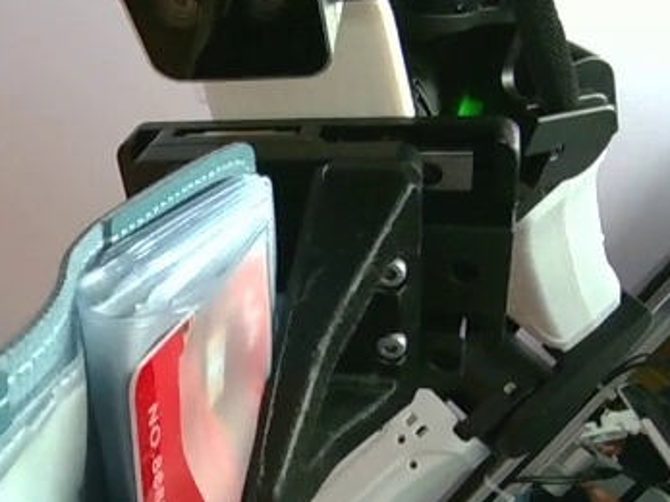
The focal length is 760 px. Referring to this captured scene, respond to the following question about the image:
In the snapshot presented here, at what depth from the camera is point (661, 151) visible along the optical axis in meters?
0.78

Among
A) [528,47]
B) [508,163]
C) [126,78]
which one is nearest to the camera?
[508,163]

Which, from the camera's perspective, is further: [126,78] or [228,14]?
[126,78]

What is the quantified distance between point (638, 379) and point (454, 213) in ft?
2.25

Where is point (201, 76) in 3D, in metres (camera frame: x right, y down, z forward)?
(-0.031, -0.041, 0.176)

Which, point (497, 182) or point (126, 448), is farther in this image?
point (497, 182)

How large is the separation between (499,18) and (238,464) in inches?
7.42

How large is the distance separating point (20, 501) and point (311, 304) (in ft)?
0.28

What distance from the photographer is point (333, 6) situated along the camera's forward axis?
161 mm

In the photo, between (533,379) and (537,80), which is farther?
(533,379)

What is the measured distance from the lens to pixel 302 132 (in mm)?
189

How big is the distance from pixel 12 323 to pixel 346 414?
69.3 centimetres

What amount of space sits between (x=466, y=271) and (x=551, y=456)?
2.225 feet

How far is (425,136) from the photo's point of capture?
189 millimetres

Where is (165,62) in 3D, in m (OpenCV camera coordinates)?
(-0.039, -0.043, 0.172)

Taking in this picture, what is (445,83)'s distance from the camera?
0.27 metres

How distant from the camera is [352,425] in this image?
164 mm

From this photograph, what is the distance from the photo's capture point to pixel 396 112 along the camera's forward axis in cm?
21.4

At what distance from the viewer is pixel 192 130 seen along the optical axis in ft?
0.65

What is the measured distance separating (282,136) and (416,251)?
45 mm

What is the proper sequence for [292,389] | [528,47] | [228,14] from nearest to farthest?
1. [292,389]
2. [228,14]
3. [528,47]

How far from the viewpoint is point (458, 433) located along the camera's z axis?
49.5cm

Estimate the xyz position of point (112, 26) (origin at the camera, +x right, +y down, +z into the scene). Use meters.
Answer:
(-0.211, -0.214, 0.708)
